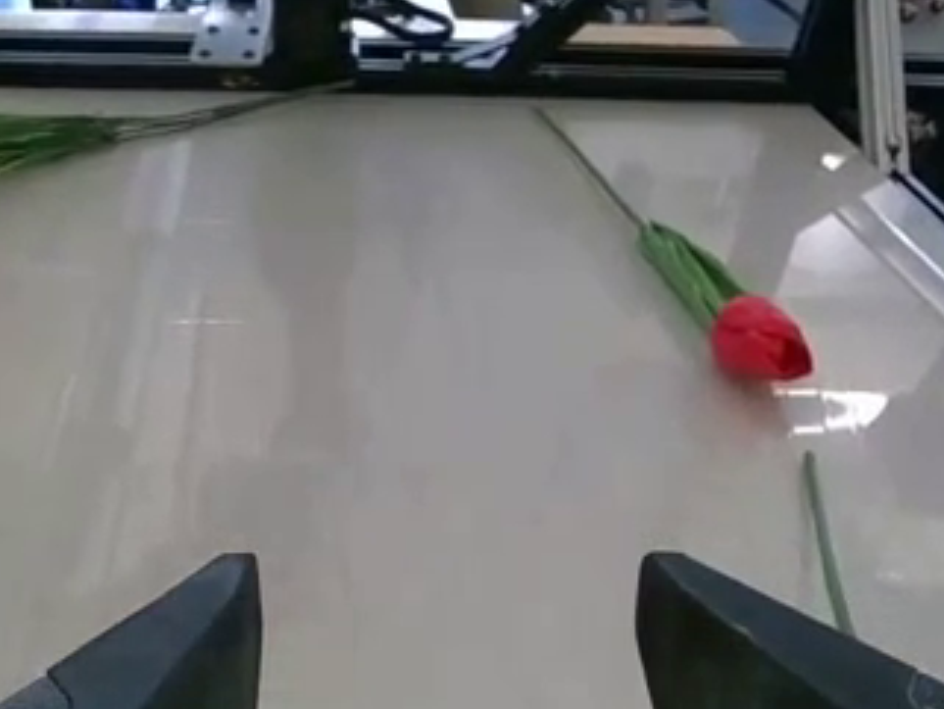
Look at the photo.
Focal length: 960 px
[request] How wide does the red tulip at pixel (x=760, y=351) measure?
[reply] Roughly 3.6 cm.
[request] Quick one: depth of the red tulip at pixel (x=760, y=351)?
[reply] About 39.9 cm.
